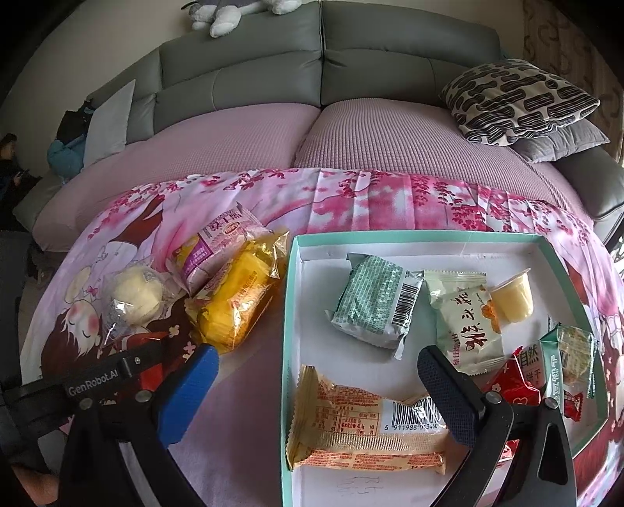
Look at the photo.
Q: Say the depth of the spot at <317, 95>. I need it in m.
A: 0.694 metres.
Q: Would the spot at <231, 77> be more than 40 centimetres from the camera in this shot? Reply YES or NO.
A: YES
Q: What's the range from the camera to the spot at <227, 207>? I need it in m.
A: The depth is 0.279 metres.
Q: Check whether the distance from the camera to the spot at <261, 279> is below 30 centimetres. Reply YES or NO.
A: YES
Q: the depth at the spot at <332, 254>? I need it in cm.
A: Somewhere near 21.0 centimetres.
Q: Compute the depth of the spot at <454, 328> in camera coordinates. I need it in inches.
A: 5.7 inches or so.
